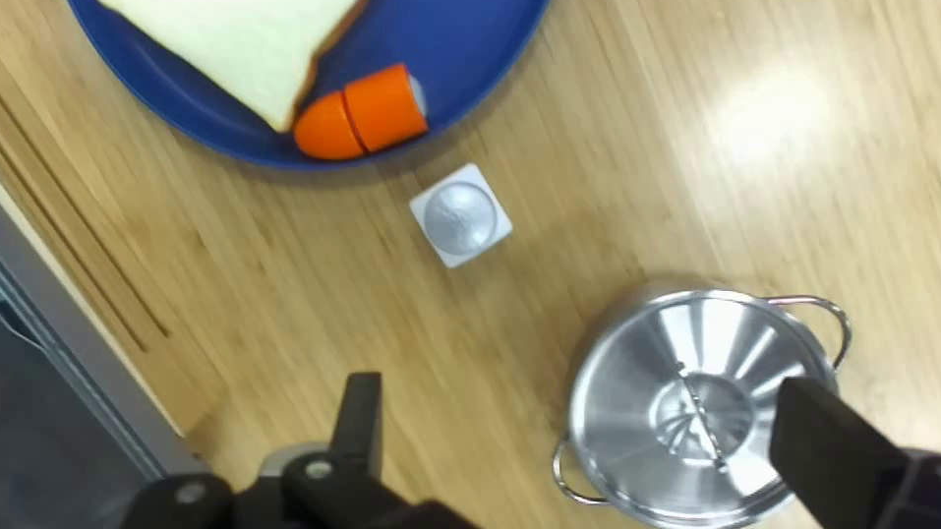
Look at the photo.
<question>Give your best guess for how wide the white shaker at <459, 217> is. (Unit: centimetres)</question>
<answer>roughly 3.5 centimetres</answer>
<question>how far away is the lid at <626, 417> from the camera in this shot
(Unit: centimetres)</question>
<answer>roughly 33.8 centimetres</answer>
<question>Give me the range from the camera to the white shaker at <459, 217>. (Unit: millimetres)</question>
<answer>roughly 314 millimetres</answer>
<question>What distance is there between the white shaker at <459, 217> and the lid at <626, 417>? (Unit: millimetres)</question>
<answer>roughly 122 millimetres</answer>
